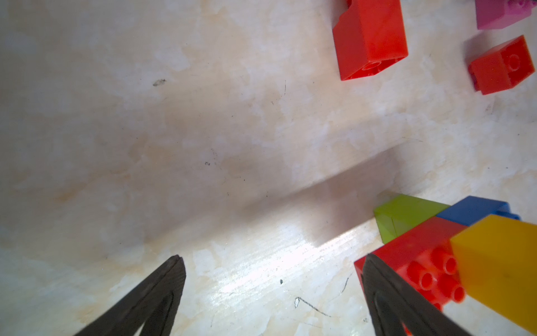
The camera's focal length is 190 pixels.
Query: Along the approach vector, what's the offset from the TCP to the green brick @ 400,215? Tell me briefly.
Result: Close to 46 mm.
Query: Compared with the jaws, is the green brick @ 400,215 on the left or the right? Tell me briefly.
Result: Confirmed: right.
